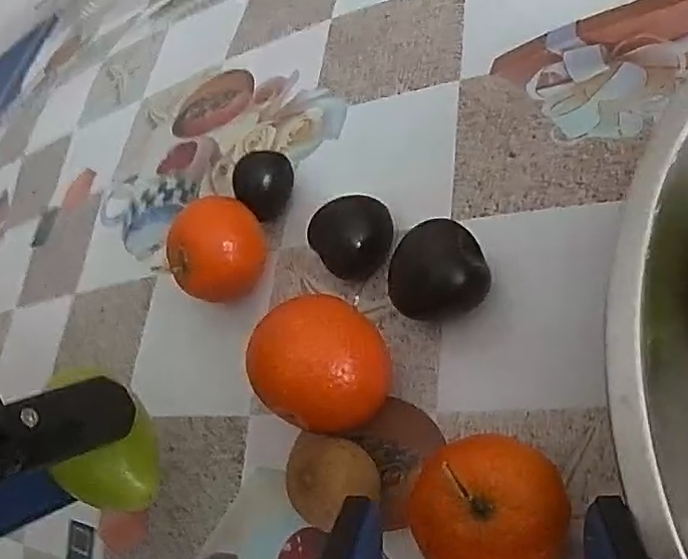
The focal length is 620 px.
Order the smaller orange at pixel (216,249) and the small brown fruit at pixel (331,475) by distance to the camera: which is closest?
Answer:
The small brown fruit.
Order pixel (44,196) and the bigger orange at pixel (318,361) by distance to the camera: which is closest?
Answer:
The bigger orange at pixel (318,361).
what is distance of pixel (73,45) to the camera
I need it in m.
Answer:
0.486 m.
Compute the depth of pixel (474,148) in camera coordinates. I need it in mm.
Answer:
201 mm.
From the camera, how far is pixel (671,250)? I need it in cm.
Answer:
12.6 cm.
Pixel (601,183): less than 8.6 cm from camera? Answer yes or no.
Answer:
No.
